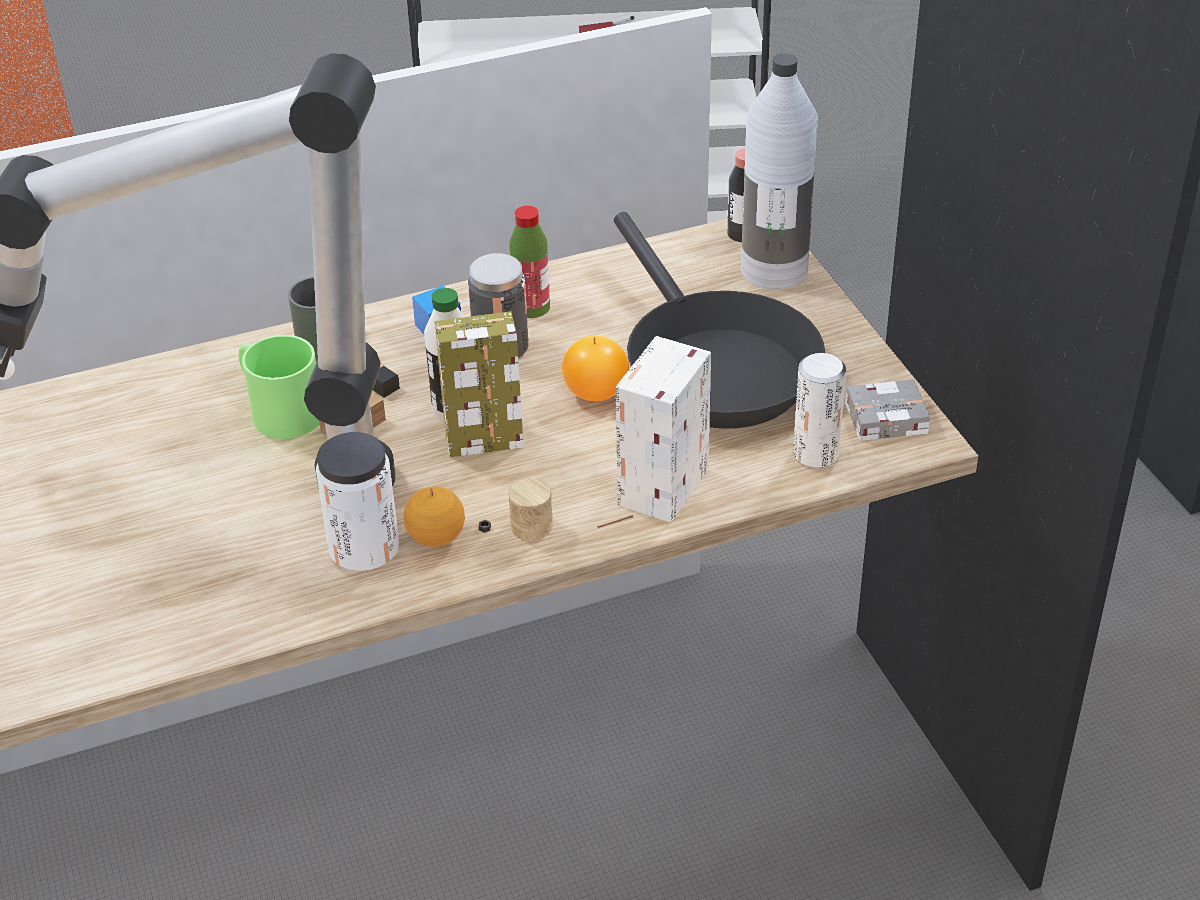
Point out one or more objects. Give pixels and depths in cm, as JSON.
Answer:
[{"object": "bottle", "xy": [779, 180], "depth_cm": 232.3}]

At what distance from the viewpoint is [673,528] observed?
82.48 inches

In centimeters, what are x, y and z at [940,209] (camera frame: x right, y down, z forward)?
(46.6, -32.9, 255.7)

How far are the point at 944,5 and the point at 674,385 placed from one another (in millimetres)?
734

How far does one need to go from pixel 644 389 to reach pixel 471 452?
0.924 ft

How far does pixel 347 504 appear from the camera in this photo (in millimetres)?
1981

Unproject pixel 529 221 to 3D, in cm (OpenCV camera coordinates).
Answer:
(-8.7, -28.2, 231.0)

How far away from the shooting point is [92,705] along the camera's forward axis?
6.286ft

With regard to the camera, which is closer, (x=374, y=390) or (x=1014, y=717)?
(x=374, y=390)

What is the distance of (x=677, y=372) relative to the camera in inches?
79.81

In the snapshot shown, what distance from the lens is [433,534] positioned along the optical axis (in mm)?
2043

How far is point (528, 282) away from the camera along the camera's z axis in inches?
92.87

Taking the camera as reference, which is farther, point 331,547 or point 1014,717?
point 1014,717

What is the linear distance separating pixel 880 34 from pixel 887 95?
30.8 cm

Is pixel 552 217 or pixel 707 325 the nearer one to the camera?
pixel 707 325

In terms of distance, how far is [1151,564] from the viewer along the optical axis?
3365 millimetres

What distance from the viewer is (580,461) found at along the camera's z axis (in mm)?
2184

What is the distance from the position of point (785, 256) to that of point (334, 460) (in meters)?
0.72
